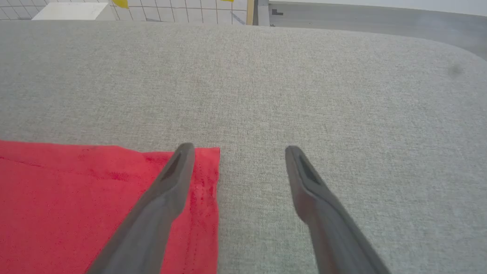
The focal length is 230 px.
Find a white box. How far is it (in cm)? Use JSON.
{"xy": [71, 11], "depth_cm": 72.0}
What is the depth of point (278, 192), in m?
0.147
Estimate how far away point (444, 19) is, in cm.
84.9
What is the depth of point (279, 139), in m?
0.170
